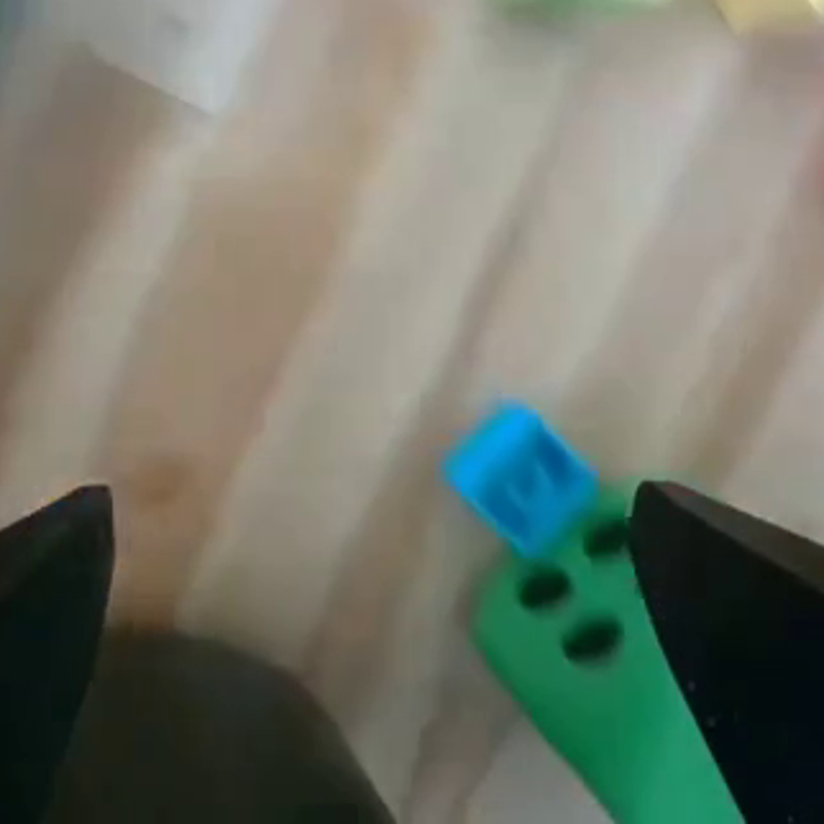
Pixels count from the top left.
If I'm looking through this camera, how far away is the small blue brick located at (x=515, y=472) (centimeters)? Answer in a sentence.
In this image, the depth of the small blue brick located at (x=515, y=472) is roughly 24.3 centimeters.
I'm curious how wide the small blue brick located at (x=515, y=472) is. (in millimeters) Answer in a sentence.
Edge to edge, the small blue brick located at (x=515, y=472) spans 41 millimeters.
